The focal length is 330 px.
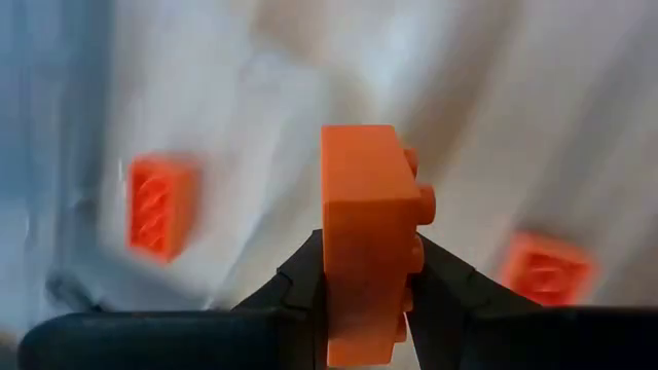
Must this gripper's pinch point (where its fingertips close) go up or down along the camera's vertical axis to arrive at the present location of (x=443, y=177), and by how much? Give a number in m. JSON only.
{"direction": "up", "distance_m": 0.025}

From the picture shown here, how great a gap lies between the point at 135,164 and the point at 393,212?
19.0 centimetres

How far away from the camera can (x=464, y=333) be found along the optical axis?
60 millimetres

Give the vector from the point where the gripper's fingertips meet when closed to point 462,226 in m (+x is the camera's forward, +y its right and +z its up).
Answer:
(0.079, 0.063, -0.003)

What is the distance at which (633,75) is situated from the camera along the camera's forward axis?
0.147 m

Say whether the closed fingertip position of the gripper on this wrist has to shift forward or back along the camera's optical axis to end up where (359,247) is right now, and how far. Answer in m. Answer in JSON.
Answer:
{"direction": "back", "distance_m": 0.038}

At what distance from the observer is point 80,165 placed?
0.248 m

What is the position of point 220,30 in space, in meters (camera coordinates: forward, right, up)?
(0.191, -0.065, 0.091)

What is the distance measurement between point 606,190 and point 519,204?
3.9 centimetres

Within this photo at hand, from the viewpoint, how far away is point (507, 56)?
158mm

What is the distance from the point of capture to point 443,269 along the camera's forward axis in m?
0.075

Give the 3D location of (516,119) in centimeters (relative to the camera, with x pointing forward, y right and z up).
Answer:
(16.5, 9.2, 3.4)

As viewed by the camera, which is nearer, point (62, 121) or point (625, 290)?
point (625, 290)

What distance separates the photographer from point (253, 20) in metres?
0.185

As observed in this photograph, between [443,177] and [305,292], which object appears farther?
[443,177]

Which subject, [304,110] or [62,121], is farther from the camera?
[62,121]

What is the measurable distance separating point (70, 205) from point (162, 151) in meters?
0.110

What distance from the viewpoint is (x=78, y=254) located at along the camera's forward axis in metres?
0.279

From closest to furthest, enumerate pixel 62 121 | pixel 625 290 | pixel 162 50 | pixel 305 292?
1. pixel 305 292
2. pixel 625 290
3. pixel 162 50
4. pixel 62 121

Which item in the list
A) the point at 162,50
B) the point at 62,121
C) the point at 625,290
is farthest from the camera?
the point at 62,121

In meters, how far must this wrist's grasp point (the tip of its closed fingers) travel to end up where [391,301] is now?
0.031

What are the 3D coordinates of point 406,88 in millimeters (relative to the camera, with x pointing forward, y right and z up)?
(175, 39, 52)

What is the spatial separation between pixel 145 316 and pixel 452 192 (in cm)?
17.2

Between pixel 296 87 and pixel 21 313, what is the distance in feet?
1.219

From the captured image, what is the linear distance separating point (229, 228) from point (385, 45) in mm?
153

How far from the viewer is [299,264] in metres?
0.079

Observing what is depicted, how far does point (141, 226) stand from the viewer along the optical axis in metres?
0.214
